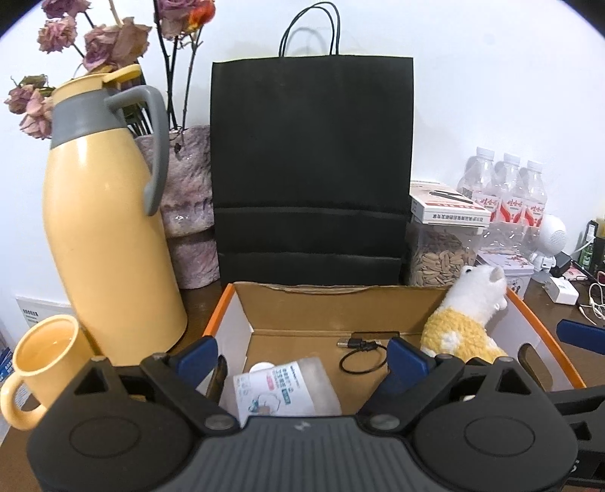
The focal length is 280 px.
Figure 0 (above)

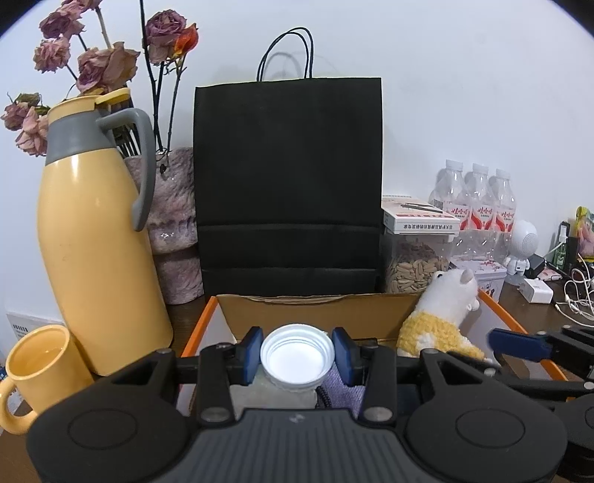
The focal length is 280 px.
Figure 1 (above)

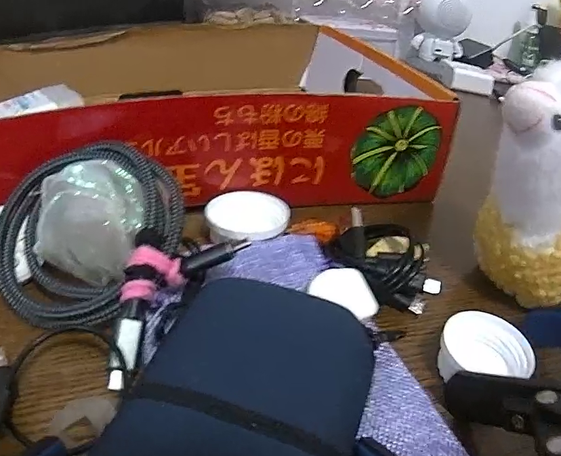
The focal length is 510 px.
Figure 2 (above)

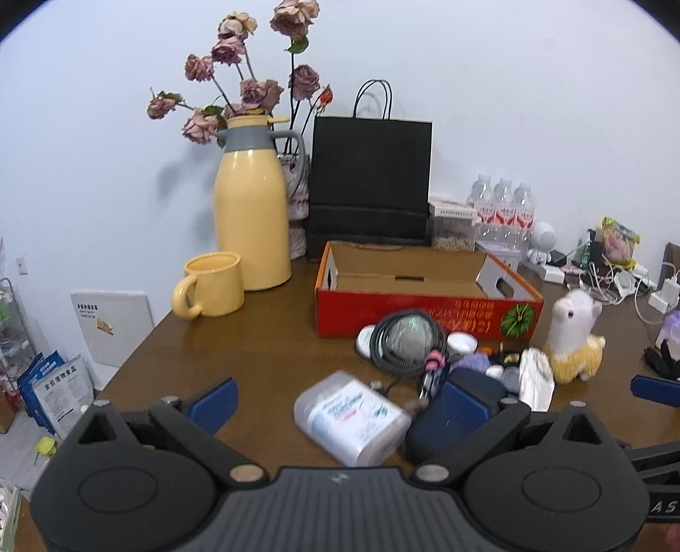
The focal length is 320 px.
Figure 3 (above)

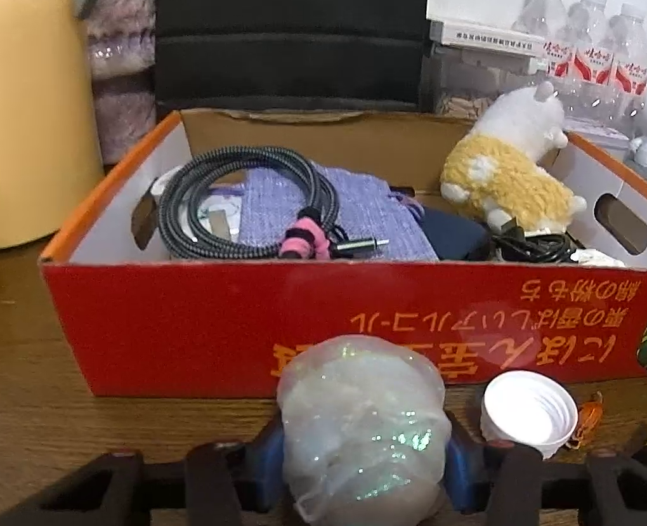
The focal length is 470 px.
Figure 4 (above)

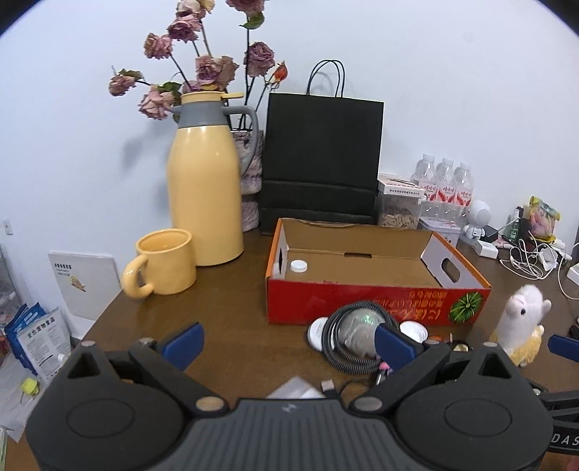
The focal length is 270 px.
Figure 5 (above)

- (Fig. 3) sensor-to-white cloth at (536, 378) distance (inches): 11
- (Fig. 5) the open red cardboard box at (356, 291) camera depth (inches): 13
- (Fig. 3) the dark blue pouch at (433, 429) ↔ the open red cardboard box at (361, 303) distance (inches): 8
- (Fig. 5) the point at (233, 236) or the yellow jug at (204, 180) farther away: point at (233, 236)
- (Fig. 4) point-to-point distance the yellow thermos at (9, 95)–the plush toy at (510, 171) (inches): 14
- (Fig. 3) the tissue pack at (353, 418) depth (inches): 10
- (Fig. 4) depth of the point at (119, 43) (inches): 15
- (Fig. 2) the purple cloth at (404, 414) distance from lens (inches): 7
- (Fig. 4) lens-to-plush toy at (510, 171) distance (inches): 12
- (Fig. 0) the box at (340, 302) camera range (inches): 12
